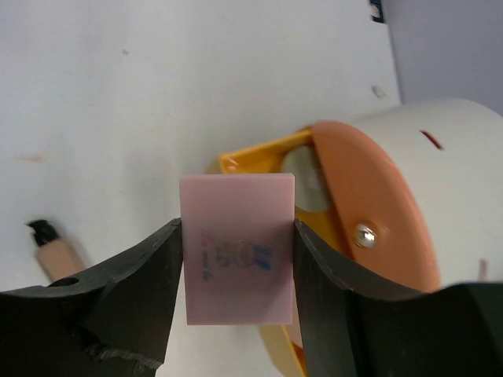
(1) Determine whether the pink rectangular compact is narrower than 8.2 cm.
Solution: Yes
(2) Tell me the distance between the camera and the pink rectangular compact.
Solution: Its depth is about 14 cm.
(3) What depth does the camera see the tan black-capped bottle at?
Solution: That's 33 cm.
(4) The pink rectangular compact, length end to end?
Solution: It's 7 cm long.
